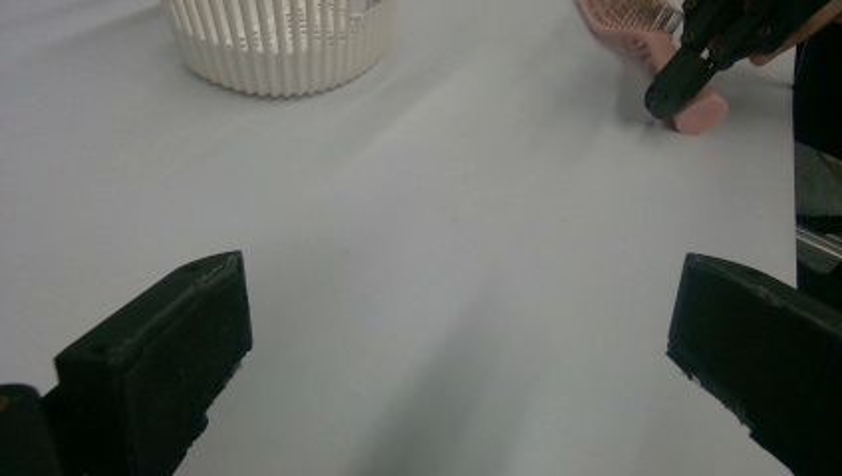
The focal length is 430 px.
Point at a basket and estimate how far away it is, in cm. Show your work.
Pixel: (282, 48)
Edge pixels: (181, 48), (384, 48)
Size in pixels = 384 - 181 = 203 px
Physical size ≈ 12.0 cm
Depth = focal length × physical size / size in pixels = 430 × 12.0 / 203 = 25.4 cm
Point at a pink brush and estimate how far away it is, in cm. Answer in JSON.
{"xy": [632, 24], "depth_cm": 39.3}
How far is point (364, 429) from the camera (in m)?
0.16
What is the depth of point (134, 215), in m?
0.20
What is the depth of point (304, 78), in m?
0.25
